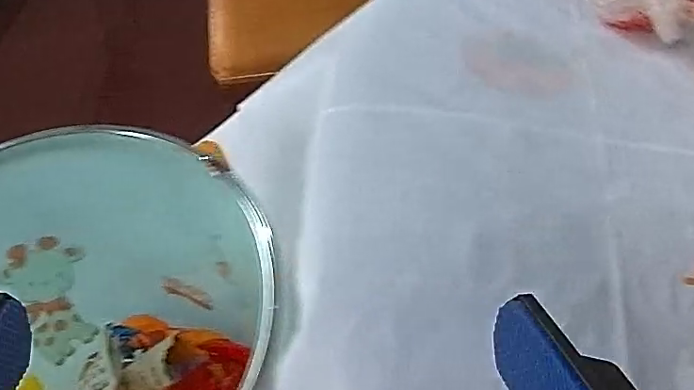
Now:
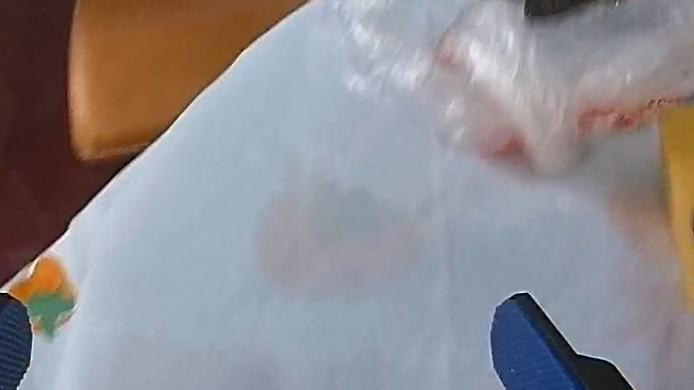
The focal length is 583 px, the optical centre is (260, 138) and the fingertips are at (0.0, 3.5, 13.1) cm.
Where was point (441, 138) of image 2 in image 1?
[581, 13]
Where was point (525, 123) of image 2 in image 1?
out of view
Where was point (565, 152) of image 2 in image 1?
[675, 25]
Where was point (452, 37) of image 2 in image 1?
out of view
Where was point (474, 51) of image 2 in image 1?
out of view
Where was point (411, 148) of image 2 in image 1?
[561, 17]
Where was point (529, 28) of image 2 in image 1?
out of view
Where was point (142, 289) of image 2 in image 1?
[381, 82]
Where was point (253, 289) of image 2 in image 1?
[466, 84]
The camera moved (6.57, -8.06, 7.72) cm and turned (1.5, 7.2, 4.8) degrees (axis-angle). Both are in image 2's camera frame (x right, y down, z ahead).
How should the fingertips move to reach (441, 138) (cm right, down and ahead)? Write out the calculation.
In image 1: (581, 13)
Lens distortion: too large to triangulate
Depth ≈ 26.0 cm
Right of the camera ≈ 8.3 cm
Down from the camera ≈ 0.0 cm
Offset = (right, down, depth) - fingertips = (8.3, 0.0, 26.0) - (0.0, 3.5, 13.1) = (8.3, -3.5, 12.9) cm
If I closed now, would that point be between the fingertips? no
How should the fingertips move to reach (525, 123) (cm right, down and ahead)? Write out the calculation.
In image 1: out of view, so can't triangulate
Depth ≈ 21.7 cm
Right of the camera ≈ 10.6 cm
Down from the camera ≈ -0.6 cm
Offset = (right, down, depth) - fingertips = (10.6, -0.6, 21.7) - (0.0, 3.5, 13.1) = (10.6, -4.1, 8.6) cm
If I closed now, would that point be between the fingertips? no
